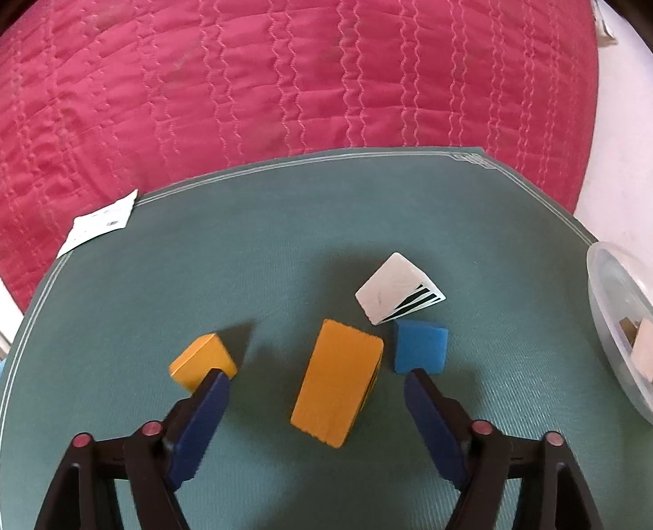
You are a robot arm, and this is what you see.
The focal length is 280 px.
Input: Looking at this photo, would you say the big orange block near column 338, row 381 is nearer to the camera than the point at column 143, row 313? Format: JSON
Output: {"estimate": true}
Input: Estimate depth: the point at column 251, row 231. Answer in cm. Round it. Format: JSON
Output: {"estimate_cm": 26}
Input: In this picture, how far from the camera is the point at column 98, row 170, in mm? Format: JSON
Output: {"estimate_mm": 331}
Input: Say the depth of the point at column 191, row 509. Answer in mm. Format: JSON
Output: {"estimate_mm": 83}
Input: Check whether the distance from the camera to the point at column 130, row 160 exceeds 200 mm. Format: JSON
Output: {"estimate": true}
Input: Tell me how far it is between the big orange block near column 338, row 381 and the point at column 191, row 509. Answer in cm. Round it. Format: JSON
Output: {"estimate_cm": 10}
